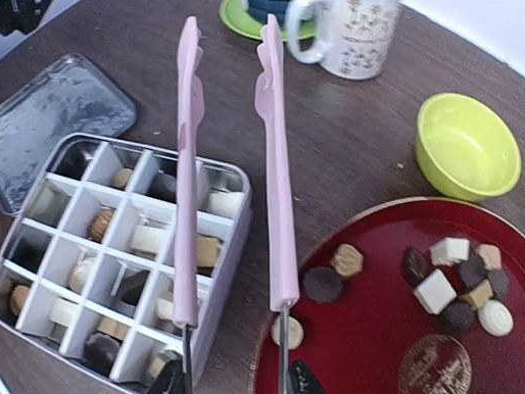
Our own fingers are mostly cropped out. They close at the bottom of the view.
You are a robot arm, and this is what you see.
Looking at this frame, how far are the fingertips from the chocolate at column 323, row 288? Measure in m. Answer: The chocolate at column 323, row 288 is located 0.170m from the end effector's fingertips.
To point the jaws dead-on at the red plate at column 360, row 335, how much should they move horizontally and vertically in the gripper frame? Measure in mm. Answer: To line the gripper up with the red plate at column 360, row 335 in its own frame, it should move 100mm right and 115mm down.
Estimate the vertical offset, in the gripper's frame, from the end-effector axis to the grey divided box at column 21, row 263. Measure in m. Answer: The up/down offset of the grey divided box at column 21, row 263 from the tool axis, in the gripper's own frame, is 0.077m down.
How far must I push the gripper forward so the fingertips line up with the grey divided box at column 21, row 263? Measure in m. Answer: The approach depth from the fingertips to the grey divided box at column 21, row 263 is about 0.149m.
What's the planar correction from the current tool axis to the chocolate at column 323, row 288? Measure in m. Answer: In gripper coordinates, pointing the fingers straight at the chocolate at column 323, row 288 calls for a shift of 0.068m right and 0.080m down.
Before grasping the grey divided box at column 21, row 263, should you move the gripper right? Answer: no
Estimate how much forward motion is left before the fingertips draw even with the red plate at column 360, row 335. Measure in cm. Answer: To be level with the red plate at column 360, row 335, the gripper must still advance 11.4cm.
